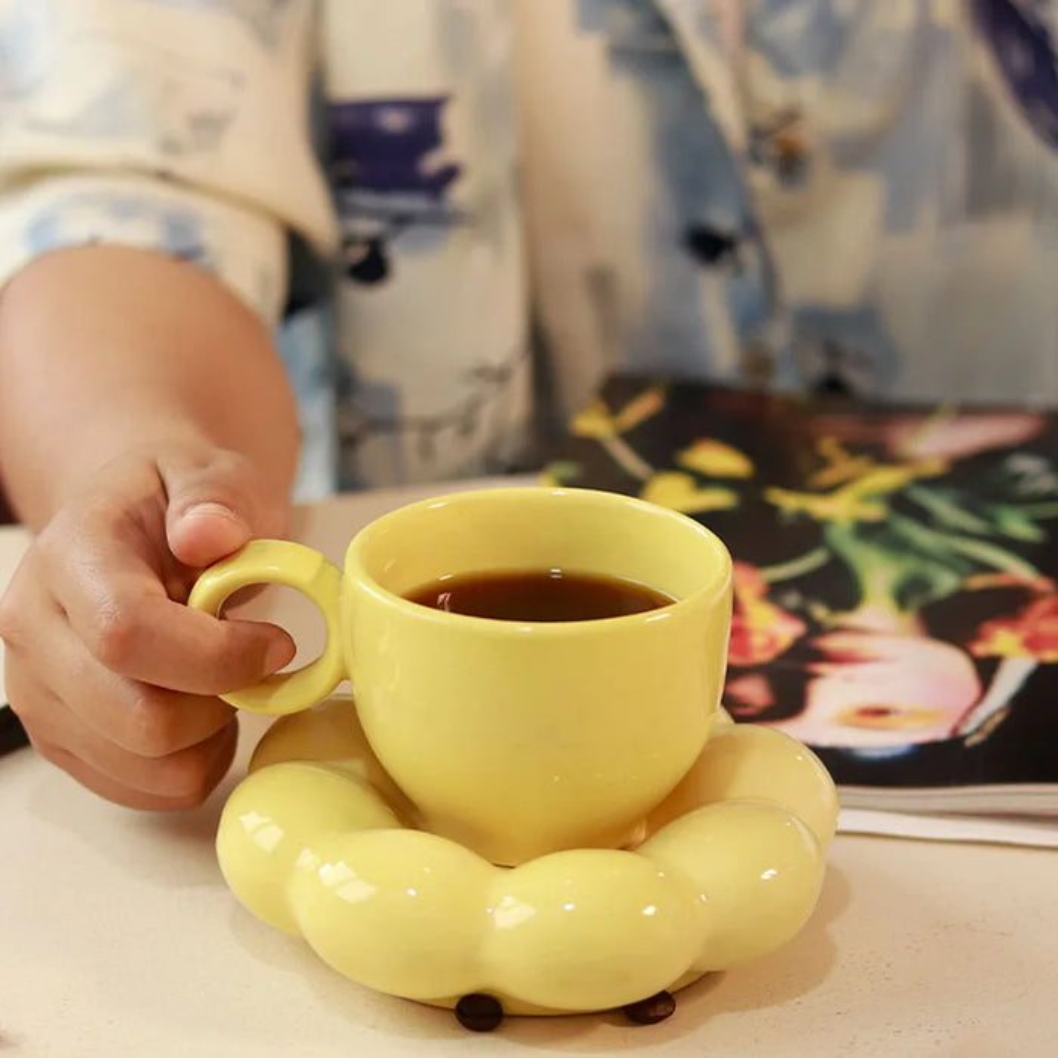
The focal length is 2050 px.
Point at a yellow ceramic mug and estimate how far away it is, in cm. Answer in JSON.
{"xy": [513, 683], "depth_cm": 45.7}
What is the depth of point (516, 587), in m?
0.517
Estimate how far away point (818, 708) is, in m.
0.590
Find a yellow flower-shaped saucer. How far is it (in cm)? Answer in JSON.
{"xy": [540, 906], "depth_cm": 44.9}
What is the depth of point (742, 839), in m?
0.472
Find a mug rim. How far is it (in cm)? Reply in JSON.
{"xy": [543, 627], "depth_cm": 45.3}
